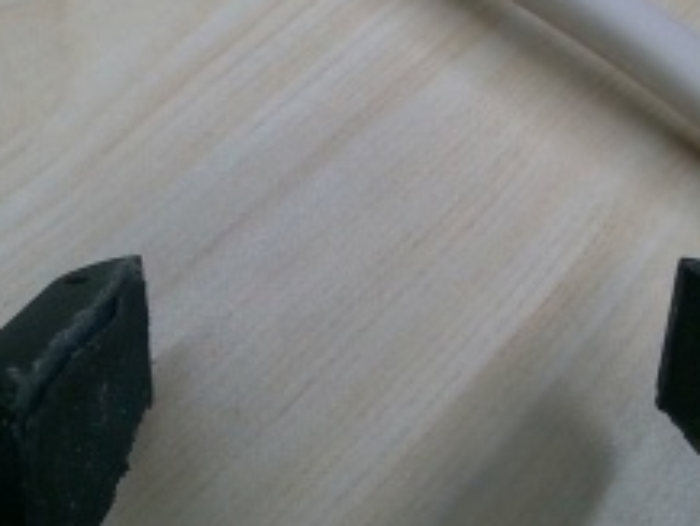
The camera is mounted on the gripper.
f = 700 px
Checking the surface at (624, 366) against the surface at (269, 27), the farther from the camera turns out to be the surface at (269, 27).
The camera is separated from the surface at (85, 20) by 0.137 m.
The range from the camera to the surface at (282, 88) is 0.134 m.
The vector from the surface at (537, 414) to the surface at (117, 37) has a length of 0.104 m.
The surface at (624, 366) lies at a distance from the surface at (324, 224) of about 0.056 m.
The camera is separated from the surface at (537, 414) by 0.113 m.
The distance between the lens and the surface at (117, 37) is 0.136 m.
